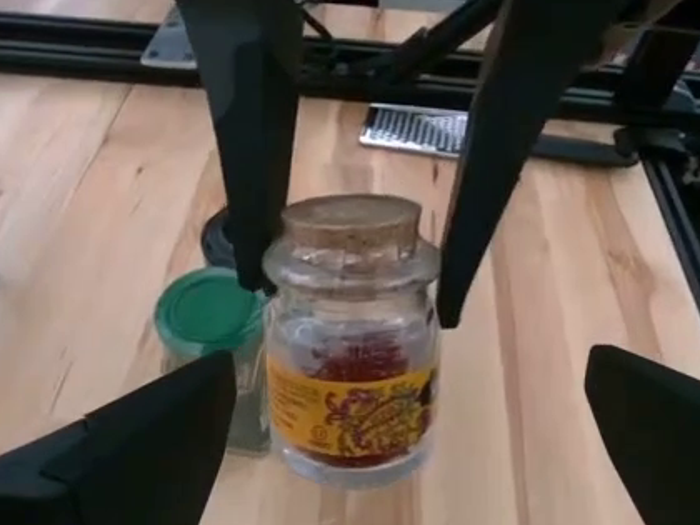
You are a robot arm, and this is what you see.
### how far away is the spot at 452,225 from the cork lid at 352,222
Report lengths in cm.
Just about 2 cm.

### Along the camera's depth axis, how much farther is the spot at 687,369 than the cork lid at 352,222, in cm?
Estimated 22 cm.

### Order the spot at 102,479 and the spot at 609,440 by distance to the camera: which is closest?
Closer: the spot at 102,479

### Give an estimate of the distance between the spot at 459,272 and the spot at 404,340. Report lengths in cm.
About 2 cm, straight-line.

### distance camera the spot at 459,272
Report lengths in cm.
Around 11 cm.

